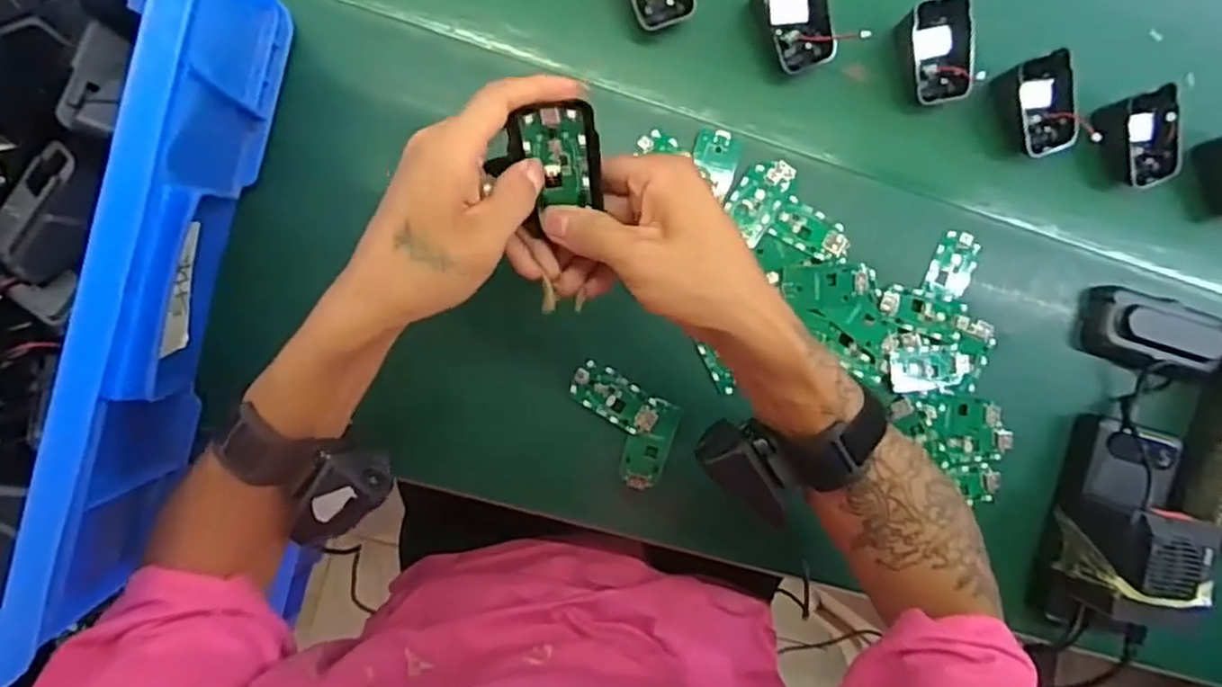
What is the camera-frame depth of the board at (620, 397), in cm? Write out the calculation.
Edge pixels: (574, 372), (658, 424)
True span across the line of sight ≈ 7.0 cm
Span in the image = √((658 - 574)² + (424 - 372)²) = 99 px
Focal length ≈ 700 px
Distance from the camera = focal length × true span / span in the image = 700 × 7.0 / 99 = 49.5 cm
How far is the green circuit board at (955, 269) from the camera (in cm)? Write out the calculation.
Edge pixels: (966, 231), (940, 296)
True span across the line of sight ≈ 5.1 cm
Span in the image = √((966 - 940)² + (296 - 231)²) = 70 px
Distance from the camera = focal length × true span / span in the image = 700 × 5.1 / 70 = 51.0 cm
